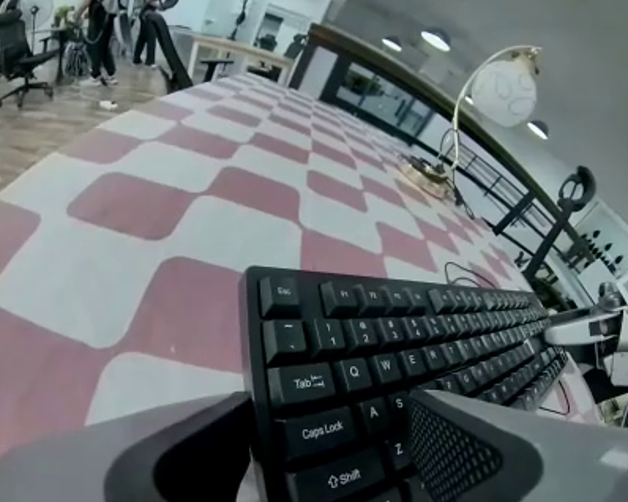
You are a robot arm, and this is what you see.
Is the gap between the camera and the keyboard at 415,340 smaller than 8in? Yes
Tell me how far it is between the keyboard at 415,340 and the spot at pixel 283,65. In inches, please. 107.0in
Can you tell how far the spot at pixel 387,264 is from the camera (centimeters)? 23.5cm
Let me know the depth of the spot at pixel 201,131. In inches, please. 11.2in
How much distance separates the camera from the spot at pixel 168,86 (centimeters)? 114.7cm
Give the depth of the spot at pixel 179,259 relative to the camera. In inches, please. 5.8in
